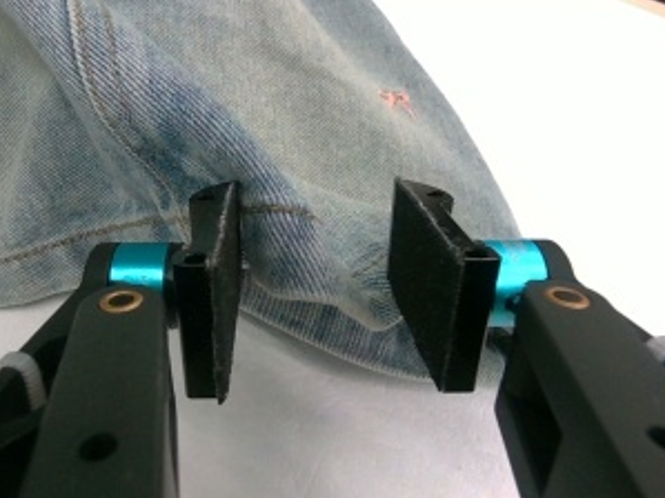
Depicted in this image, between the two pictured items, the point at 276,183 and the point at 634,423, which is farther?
the point at 276,183

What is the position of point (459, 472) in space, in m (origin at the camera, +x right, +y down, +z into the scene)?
(0.036, 0.064, 0.143)

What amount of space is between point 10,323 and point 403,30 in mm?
245

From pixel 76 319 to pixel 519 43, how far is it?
0.984 ft

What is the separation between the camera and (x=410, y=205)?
101 millimetres

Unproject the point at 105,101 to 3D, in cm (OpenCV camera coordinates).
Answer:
(-5.2, -3.4, 10.5)

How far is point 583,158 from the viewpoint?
241 millimetres

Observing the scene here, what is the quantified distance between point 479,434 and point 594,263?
9.3 centimetres

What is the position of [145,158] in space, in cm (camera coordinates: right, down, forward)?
(-4.6, -2.2, 11.4)

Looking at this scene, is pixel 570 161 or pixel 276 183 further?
pixel 570 161

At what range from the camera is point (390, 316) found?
0.123 meters

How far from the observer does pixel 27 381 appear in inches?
2.48

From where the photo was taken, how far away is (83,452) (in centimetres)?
4.7

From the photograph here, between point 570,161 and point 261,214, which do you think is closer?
point 261,214

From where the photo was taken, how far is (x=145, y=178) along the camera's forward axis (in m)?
0.121

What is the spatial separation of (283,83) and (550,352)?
0.127m

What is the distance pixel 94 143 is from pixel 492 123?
0.186 metres

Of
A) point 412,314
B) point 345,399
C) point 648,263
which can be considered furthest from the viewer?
point 648,263

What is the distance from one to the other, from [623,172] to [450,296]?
0.652 ft

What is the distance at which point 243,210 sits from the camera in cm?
11.1

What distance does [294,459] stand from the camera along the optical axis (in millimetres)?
135

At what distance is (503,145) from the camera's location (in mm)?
234

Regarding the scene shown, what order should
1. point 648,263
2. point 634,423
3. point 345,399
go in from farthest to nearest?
1. point 648,263
2. point 345,399
3. point 634,423
